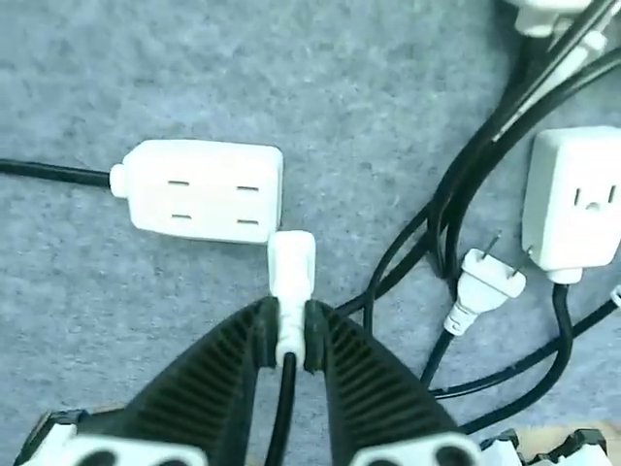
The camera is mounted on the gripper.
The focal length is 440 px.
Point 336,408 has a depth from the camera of 89 millimetres.
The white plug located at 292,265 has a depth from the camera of 134 millimetres.
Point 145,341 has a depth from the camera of 196 millimetres.
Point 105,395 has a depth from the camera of 211 millimetres.
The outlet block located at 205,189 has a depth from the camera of 139 millimetres.
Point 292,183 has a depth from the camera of 162 millimetres.
